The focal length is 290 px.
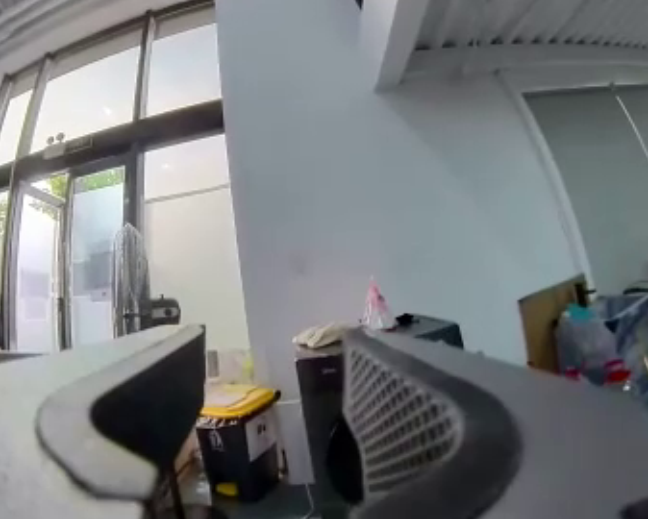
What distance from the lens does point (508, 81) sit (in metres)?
1.960

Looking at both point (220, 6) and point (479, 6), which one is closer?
point (479, 6)

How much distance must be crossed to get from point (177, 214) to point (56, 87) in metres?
2.573

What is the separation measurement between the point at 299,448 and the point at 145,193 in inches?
86.02

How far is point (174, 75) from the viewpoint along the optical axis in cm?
222.0

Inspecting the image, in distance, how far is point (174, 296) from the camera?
6.777 ft

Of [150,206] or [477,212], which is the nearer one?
[477,212]

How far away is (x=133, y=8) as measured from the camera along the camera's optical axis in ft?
6.878

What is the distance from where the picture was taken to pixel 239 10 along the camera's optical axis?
77.35 inches

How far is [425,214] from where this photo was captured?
1.847 metres

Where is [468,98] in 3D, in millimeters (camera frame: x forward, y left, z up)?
(1946, -1159, 1168)

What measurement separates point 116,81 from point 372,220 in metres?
2.942

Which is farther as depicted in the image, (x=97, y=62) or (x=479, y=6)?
(x=97, y=62)

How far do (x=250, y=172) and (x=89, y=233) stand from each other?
1.622 m

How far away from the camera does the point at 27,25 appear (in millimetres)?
1675

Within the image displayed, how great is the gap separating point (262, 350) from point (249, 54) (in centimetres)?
221.9

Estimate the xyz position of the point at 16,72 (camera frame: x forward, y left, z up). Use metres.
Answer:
(2.110, 4.279, 2.394)

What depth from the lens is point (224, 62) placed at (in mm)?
1903

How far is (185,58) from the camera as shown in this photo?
7.359 feet

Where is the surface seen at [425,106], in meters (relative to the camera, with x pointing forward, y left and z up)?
(1.922, -0.787, 1.081)

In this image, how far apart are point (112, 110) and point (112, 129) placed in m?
0.317
